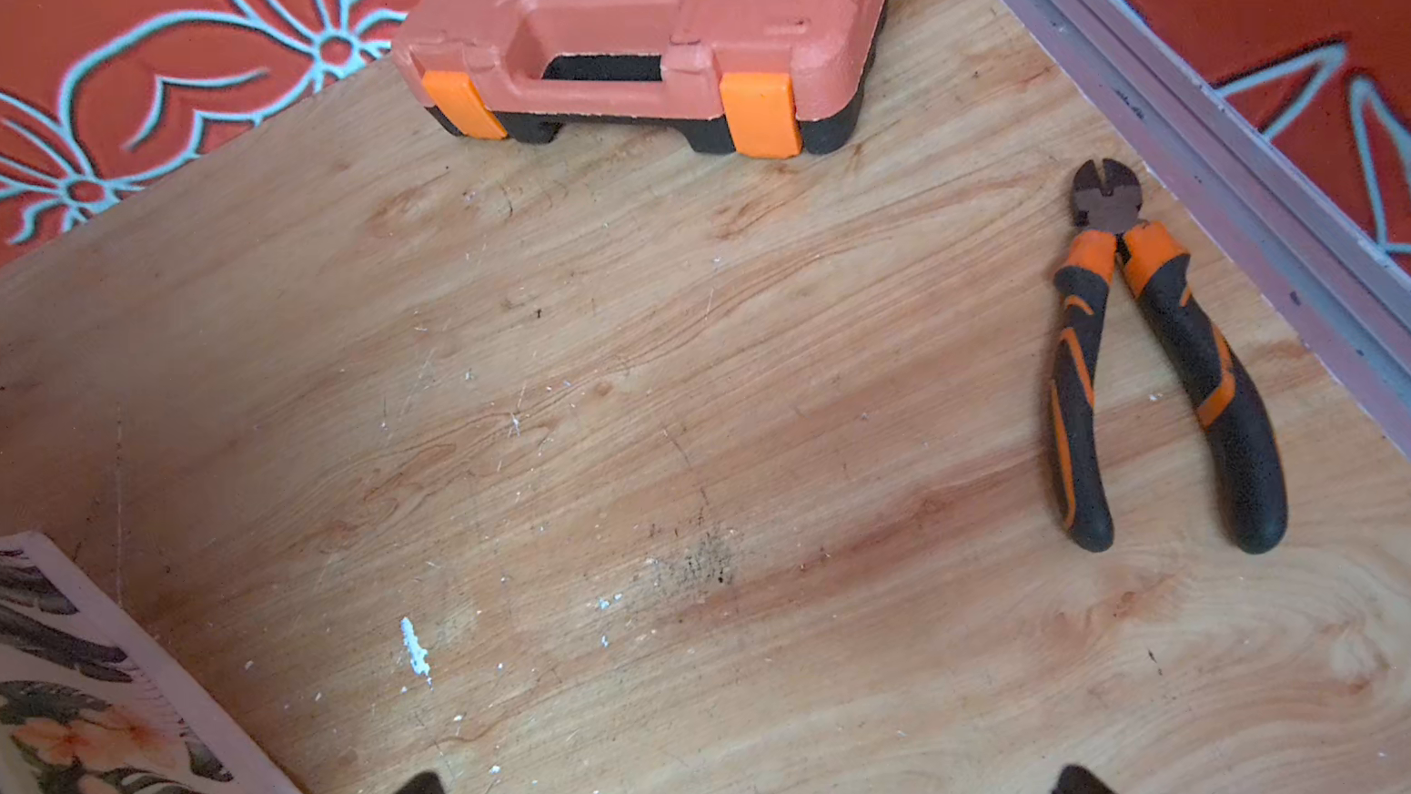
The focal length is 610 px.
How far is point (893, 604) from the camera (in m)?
0.23
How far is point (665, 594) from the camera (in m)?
0.25
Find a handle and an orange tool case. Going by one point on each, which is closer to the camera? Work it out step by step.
Handle: at (1210, 370), depth ≈ 21.5 cm
Orange tool case: at (707, 28), depth ≈ 28.3 cm
Compare the depths: 21.5 < 28.3
Answer: handle
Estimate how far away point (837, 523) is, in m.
0.25
